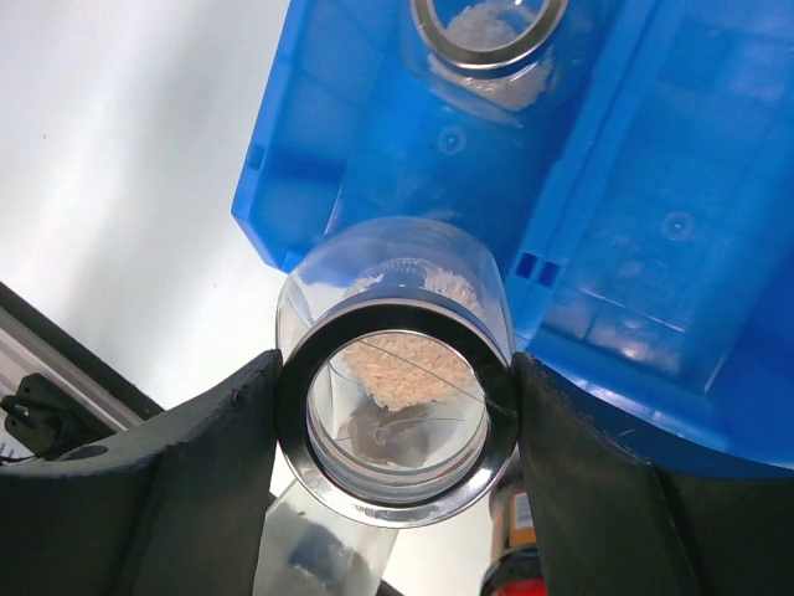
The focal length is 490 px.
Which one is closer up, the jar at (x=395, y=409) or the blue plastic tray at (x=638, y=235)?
jar
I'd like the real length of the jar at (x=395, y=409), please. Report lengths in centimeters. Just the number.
11
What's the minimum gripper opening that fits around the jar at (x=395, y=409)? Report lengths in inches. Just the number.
2
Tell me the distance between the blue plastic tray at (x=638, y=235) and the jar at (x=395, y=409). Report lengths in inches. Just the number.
9
